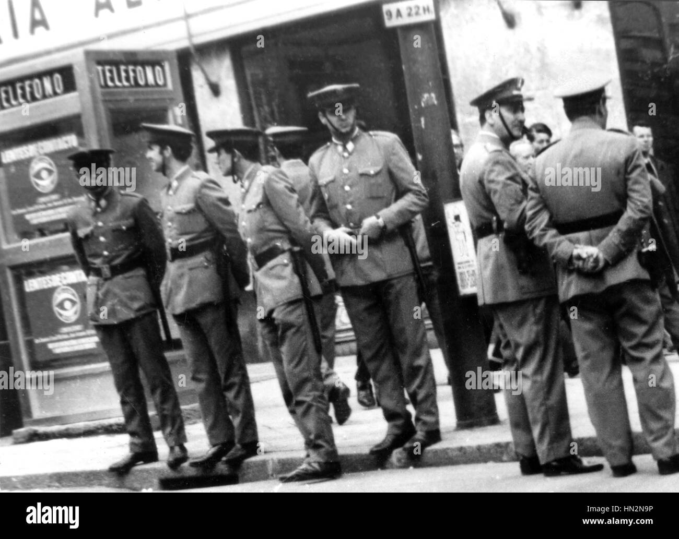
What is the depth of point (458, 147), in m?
8.883
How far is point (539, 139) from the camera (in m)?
8.883
